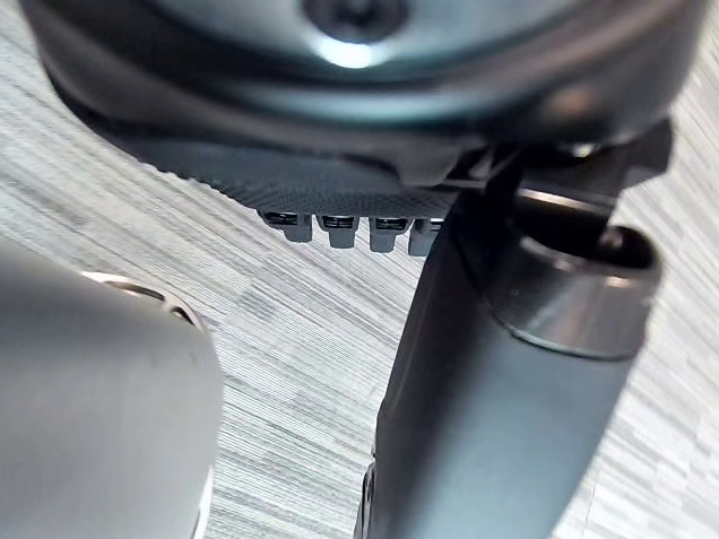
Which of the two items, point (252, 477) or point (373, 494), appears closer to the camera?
point (373, 494)

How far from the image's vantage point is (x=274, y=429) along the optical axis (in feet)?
1.820

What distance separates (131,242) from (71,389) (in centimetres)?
47.7

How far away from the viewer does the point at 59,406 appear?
0.361 ft

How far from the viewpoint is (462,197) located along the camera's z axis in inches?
2.30

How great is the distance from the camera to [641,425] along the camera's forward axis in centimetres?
78.3

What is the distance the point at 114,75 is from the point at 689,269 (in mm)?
1212

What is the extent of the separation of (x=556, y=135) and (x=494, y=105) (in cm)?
1.0

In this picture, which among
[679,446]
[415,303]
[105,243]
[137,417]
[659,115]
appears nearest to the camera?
[659,115]

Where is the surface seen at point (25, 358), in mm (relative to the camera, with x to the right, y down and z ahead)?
(-101, 27, 104)

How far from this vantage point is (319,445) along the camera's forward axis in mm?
572

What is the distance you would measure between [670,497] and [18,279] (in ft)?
4.231

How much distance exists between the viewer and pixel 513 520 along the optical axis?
0.058m

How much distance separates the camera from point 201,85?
46 millimetres

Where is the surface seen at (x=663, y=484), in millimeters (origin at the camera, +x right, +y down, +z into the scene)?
(779, 551, 789)

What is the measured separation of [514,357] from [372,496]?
5.4 centimetres

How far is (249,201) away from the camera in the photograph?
0.079 meters

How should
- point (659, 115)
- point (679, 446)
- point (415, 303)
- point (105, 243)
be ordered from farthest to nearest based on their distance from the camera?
point (679, 446) → point (105, 243) → point (415, 303) → point (659, 115)

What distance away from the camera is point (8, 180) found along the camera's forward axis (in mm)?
484

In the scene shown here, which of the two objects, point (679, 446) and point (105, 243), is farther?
point (679, 446)

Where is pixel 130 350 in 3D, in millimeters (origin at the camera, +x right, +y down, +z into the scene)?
(-99, 36, 149)

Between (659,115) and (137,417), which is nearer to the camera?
(659,115)

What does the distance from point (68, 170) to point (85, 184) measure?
29 millimetres
